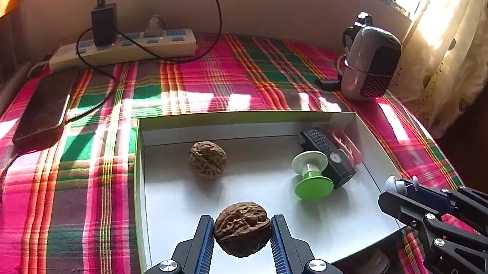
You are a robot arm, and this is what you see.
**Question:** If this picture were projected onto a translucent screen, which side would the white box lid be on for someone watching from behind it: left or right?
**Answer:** left

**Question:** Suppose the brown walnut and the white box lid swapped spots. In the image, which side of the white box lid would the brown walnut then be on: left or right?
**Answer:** right

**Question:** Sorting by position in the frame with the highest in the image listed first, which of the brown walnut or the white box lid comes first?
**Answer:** the white box lid

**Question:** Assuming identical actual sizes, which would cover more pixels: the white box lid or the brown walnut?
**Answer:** the brown walnut

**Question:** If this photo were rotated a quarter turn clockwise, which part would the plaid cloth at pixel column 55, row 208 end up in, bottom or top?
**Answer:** top

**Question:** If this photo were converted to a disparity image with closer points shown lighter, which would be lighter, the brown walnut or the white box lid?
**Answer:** the brown walnut

